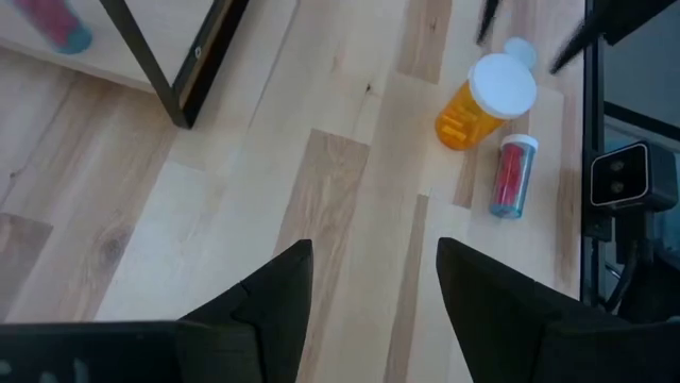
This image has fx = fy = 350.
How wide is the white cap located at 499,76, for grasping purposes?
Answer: Around 1.8 in, I'd say.
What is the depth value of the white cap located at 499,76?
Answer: That's 8.8 in.
